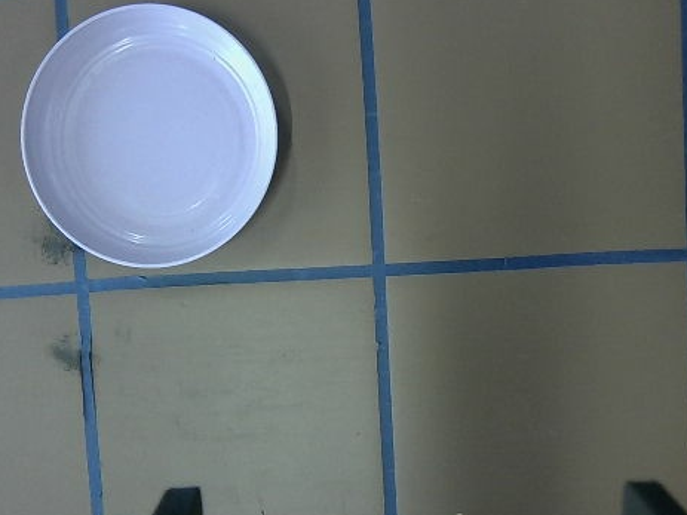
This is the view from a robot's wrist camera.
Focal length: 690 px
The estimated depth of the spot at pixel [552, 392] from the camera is 0.53 metres.
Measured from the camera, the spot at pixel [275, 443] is 0.55 metres away.
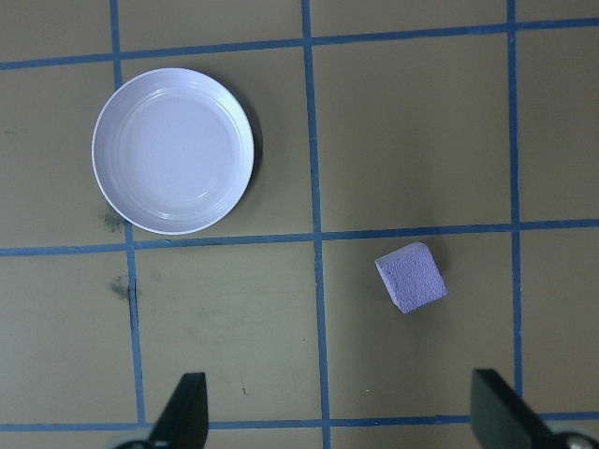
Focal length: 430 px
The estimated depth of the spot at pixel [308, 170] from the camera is 0.54 metres.
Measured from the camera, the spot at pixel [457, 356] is 0.54 metres away.
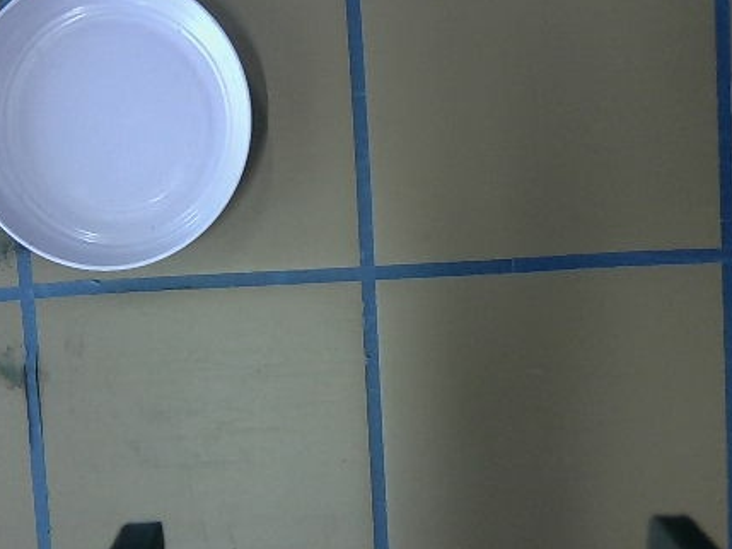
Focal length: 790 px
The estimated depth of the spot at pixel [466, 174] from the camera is 0.53 metres.
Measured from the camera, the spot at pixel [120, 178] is 0.54 metres away.
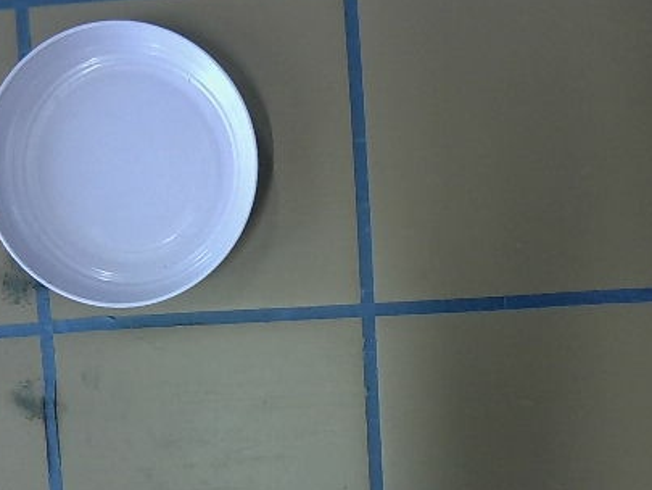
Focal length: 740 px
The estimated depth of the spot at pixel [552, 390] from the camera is 0.52 metres.
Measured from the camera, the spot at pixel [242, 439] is 0.54 metres away.
